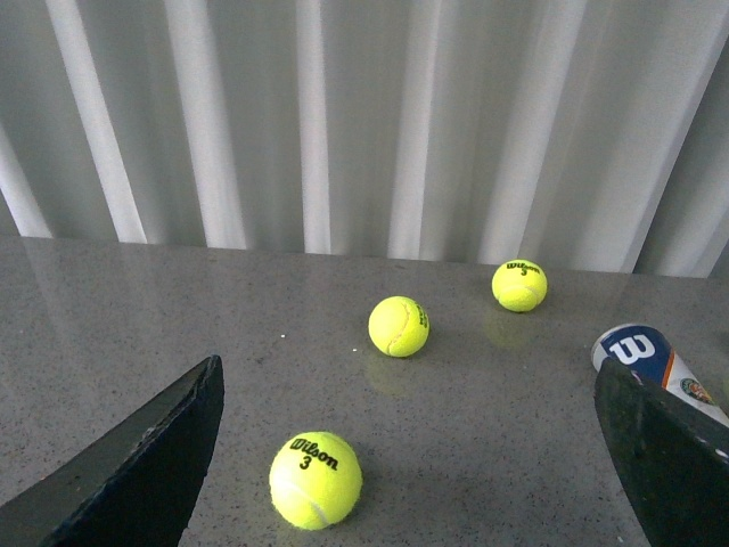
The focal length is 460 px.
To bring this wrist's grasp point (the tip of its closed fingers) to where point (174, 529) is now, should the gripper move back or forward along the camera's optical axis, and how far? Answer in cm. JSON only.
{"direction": "back", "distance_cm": 2.1}

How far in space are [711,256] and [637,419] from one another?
30.87 inches

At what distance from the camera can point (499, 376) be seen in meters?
0.490

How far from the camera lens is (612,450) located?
3.68 inches

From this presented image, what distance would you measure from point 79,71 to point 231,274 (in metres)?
0.314

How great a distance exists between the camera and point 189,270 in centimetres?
64.8

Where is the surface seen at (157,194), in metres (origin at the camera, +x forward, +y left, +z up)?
(0.685, 0.312, 0.130)

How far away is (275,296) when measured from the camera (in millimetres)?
601

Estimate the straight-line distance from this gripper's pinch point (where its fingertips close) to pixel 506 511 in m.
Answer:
0.318

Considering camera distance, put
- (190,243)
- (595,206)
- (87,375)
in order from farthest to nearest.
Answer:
(190,243)
(595,206)
(87,375)

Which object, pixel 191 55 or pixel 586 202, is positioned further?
pixel 586 202

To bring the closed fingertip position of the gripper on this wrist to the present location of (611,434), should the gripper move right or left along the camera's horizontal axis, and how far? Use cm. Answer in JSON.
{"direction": "right", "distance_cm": 4.3}

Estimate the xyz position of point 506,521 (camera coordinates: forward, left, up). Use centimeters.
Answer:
(34.8, -11.0, -18.6)

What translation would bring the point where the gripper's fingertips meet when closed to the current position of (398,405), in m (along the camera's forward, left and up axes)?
(0.346, -0.025, -0.101)

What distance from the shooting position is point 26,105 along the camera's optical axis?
62.0 cm

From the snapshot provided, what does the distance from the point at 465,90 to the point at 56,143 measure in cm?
58.3

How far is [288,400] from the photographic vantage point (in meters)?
0.444

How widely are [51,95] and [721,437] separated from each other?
77.3 centimetres

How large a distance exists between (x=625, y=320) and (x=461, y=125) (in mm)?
340

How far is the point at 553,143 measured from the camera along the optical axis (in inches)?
23.73

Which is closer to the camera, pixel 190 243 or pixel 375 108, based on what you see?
pixel 375 108

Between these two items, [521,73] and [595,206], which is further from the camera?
[595,206]

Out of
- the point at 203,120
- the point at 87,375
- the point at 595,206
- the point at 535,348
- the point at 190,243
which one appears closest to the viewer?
the point at 87,375

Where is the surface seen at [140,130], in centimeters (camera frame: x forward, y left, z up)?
(62.5, 30.9, 20.7)

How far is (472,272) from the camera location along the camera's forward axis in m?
0.690

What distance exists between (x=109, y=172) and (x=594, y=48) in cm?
66.3

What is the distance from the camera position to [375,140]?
0.623 m
